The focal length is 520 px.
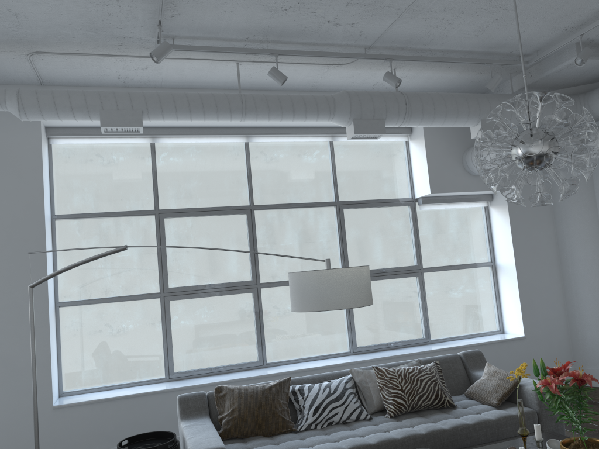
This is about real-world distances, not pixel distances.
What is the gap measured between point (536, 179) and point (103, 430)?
3.75 m

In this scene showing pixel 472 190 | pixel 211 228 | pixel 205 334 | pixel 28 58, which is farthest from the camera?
pixel 211 228

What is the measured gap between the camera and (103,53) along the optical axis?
388 cm

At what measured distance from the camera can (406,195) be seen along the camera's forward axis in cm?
2703

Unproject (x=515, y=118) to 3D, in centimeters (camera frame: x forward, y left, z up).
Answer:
(492, -204, 100)

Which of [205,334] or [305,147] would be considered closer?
[205,334]

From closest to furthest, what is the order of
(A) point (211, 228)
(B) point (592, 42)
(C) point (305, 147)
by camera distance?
1. (B) point (592, 42)
2. (A) point (211, 228)
3. (C) point (305, 147)

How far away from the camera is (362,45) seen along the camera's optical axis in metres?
4.14

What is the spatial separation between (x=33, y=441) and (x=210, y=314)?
15898 millimetres

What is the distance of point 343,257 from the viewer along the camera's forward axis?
5337 millimetres

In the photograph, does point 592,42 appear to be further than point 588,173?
Yes

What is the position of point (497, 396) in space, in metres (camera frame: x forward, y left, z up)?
(3.67, -1.40, -1.21)

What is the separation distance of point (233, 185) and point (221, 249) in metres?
19.6

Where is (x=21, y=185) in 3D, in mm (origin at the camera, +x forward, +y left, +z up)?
(4234, 2265, 317)

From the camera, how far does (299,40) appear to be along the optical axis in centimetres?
396

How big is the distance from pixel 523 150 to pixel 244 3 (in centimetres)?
205

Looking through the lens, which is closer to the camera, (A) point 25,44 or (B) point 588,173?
(B) point 588,173

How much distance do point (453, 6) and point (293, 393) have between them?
9.77ft

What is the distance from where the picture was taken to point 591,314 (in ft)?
18.1

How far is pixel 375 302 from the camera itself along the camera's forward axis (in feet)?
81.8

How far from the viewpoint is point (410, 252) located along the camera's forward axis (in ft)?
85.4

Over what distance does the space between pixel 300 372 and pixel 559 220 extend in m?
3.34

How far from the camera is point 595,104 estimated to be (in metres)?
4.98
